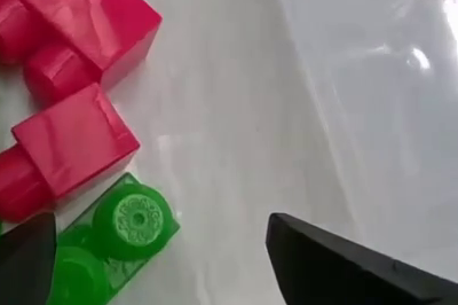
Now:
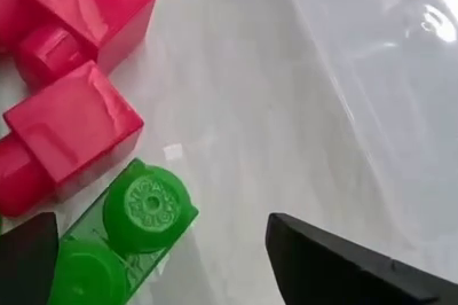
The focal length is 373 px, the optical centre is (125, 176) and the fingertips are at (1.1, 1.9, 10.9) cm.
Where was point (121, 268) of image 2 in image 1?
[105, 274]
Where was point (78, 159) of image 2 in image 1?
[77, 175]
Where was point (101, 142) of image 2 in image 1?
[99, 160]
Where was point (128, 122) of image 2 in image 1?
[126, 143]
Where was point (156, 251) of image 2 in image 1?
[138, 260]
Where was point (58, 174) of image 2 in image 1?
[58, 187]
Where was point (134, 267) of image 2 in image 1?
[118, 272]
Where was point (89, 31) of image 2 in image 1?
[95, 53]
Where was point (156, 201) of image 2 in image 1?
[141, 217]
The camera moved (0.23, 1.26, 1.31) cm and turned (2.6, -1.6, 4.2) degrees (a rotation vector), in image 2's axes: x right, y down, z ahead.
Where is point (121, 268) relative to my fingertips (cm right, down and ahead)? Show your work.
In image 1: (105, 274)
Lens distortion: small
Corrected for the turn = (105, 274) rotated by (-2.6, 1.6, -4.2) degrees = (123, 293)
Disparity in y = 293 - 268 = 25 px
Pixels from centre = 293 - 176 = 117 px
Depth = (focal length * move down - pixels from centre * move ahead) / disparity = (373 * 1.26 - 117 * 1.31) / 25 = (469.98 - 153.27) / 25 = 316.71 / 25 = 12.7 cm
Right of the camera = (x - centre x) * depth / focal length = (121 - 125) * 12.7 / 373 = -0.1 cm
Down from the camera = (y - centre y) * depth / focal length = (268 - 176) * 12.7 / 373 = 3.1 cm
Offset = (right, down, depth) - fingertips = (-0.1, 3.1, 12.7) - (1.1, 1.9, 10.9) = (-1.2, 1.2, 1.8) cm
If I closed now, would that point be between the fingertips? no
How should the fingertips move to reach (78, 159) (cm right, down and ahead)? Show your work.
In image 1: (77, 175)
Lens distortion: small
Corrected for the turn = (77, 175) rotated by (-2.6, 1.6, -4.2) degrees = (88, 195)
Disparity in y = 195 - 159 = 36 px
Pixels from centre = 195 - 176 = 19 px
Depth = (focal length * move down - pixels from centre * move ahead) / disparity = (373 * 1.26 - 19 * 1.31) / 36 = (469.98 - 24.89) / 36 = 445.09 / 36 = 12.4 cm
Right of the camera = (x - centre x) * depth / focal length = (78 - 125) * 12.4 / 373 = -1.6 cm
Down from the camera = (y - centre y) * depth / focal length = (159 - 176) * 12.4 / 373 = -0.6 cm
Offset = (right, down, depth) - fingertips = (-1.6, -0.6, 12.4) - (1.1, 1.9, 10.9) = (-2.7, -2.5, 1.5) cm
If I closed now, would that point be between the fingertips? no
